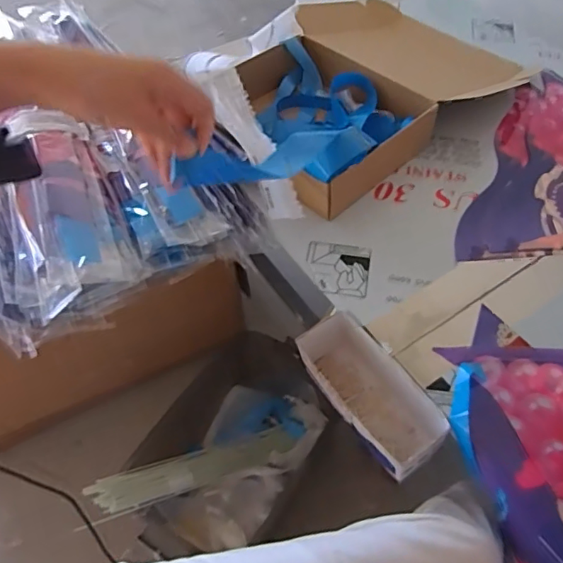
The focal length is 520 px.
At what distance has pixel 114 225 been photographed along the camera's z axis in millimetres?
772

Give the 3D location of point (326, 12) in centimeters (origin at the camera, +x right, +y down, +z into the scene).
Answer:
(9.7, -55.6, 106.5)

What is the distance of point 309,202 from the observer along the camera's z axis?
78.2cm

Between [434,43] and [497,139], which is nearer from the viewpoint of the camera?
[497,139]

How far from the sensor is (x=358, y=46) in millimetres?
1050

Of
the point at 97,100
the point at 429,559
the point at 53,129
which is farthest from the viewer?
the point at 53,129

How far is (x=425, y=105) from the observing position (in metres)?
0.875

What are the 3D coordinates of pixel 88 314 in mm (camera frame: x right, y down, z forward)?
(-269, 46, 773)

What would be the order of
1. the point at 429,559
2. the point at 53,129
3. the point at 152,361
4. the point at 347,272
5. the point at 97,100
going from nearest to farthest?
the point at 97,100, the point at 429,559, the point at 347,272, the point at 53,129, the point at 152,361

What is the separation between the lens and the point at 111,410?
3.719 ft

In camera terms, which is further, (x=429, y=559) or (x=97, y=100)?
(x=429, y=559)

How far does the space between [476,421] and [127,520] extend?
536 millimetres

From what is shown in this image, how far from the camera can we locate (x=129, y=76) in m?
0.356

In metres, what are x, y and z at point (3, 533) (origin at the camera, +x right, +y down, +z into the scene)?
(-0.504, 0.462, 1.019)

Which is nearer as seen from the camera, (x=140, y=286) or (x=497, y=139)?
(x=140, y=286)

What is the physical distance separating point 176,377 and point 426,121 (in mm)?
728

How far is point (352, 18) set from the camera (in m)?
1.104

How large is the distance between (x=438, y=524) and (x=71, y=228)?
1.932ft

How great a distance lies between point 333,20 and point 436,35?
0.811ft

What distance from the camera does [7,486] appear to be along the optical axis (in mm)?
1069

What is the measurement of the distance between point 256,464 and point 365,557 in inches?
18.49

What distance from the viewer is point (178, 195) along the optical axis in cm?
79.4

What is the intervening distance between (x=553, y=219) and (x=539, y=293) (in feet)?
0.507
